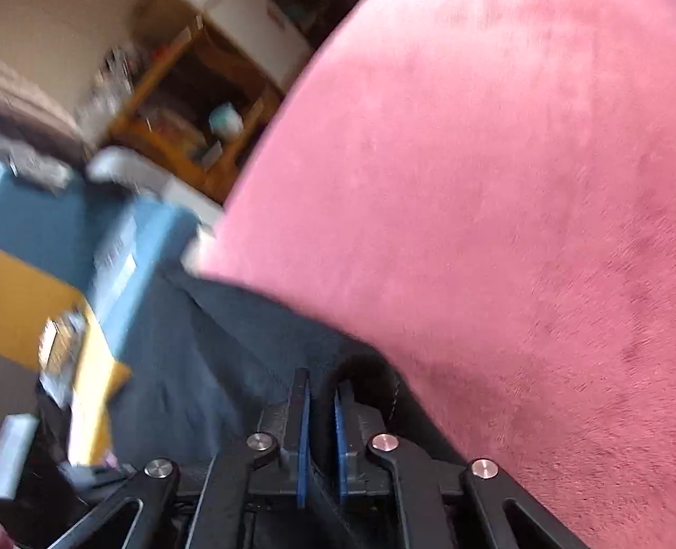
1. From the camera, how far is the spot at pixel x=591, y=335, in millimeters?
about 100 millimeters
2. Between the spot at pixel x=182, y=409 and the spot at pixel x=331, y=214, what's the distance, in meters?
about 0.164 meters
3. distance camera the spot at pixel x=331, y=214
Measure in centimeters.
about 19.4 centimeters
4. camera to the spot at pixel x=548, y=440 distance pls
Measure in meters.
about 0.094 meters
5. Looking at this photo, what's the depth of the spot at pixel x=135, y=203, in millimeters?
about 842 millimeters
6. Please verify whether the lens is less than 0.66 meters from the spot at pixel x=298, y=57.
no
